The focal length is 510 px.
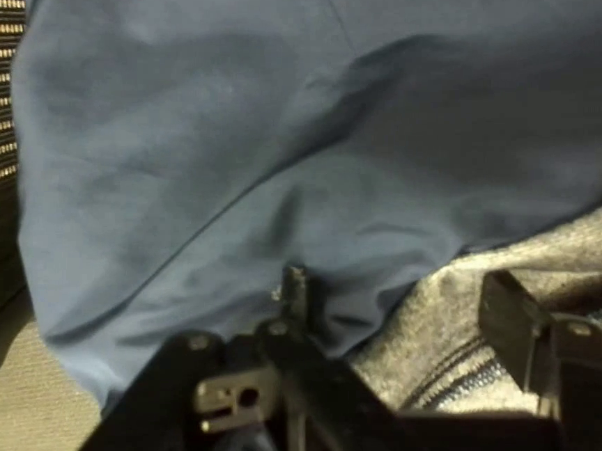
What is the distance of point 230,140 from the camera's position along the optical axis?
151mm

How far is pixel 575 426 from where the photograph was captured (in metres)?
0.082

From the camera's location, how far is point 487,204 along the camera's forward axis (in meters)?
0.141

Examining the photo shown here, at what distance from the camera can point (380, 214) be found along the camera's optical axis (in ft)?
0.481

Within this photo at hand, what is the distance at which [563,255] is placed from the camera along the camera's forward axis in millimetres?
140

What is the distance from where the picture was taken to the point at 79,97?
0.513 feet

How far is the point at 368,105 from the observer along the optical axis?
14.7 cm

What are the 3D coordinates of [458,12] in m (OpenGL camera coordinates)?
(0.042, 0.057, -0.139)

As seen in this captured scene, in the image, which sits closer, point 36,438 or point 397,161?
point 397,161

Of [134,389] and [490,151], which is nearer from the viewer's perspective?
[134,389]

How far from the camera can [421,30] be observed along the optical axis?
0.461 feet

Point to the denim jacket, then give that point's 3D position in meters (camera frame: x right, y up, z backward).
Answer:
(182, 131), at (-0.035, 0.028, -0.152)

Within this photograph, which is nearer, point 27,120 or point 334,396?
point 334,396

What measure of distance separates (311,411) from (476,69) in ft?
0.334

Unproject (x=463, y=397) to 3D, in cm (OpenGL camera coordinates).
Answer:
(4.6, -4.8, -14.3)

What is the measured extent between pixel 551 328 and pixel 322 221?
0.065 meters

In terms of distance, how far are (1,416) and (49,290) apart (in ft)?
4.148

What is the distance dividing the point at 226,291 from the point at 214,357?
0.044 m
